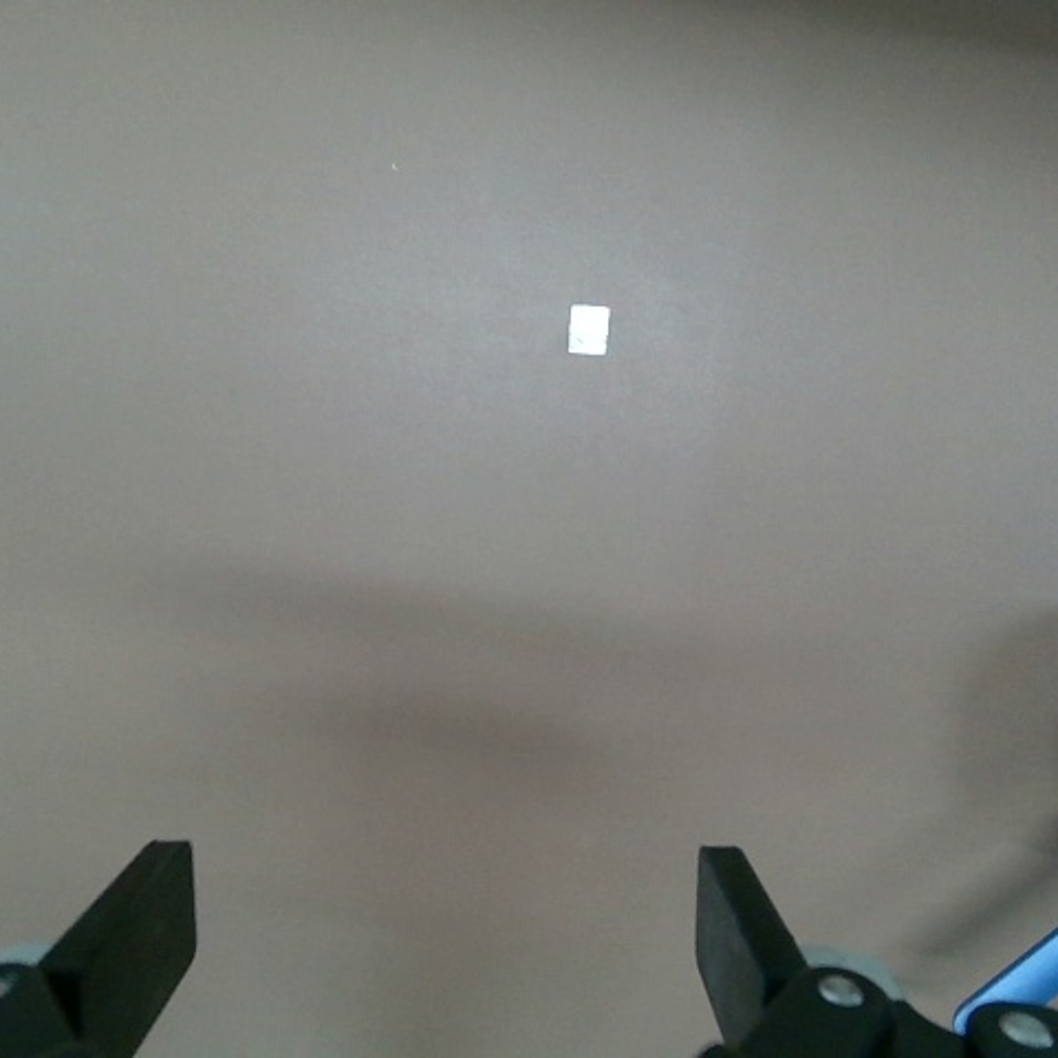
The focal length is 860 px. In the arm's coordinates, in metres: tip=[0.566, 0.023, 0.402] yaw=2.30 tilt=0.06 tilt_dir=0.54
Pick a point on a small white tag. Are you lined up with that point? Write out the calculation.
Small white tag: pixel (587, 318)
Going straight down, the gripper lands at: (494, 541)
Gap right in the image ≈ 0.062 m
Gap up in the image ≈ 0.143 m
Image right, in the arm's axes = (cos(yaw), sin(yaw)) = (cos(2.30), sin(2.30)) = (-0.666, 0.746)
Image up, in the arm's axes = (-sin(yaw), cos(yaw)) = (-0.746, -0.666)
Move = gap right × image right + gap up × image up = 0.062 × (-0.666, 0.746) + 0.143 × (-0.746, -0.666) = (-0.148, -0.049) m
Goal = tip + move = (0.566, 0.023) + (-0.148, -0.049) = (0.418, -0.026) m
Length of the move = √((-0.148)² + (-0.049)²) = 0.156 m
Lined up (within 0.02 m)? 0.156 ≥ 0.02, so no
